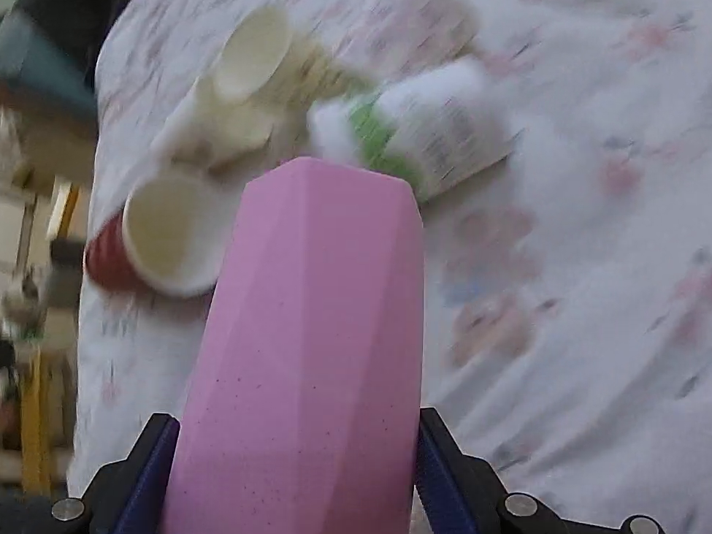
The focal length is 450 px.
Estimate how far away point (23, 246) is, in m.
2.35
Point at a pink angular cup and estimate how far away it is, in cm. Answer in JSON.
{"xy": [296, 443], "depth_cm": 8.7}
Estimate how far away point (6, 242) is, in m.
2.27
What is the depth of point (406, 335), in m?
0.10
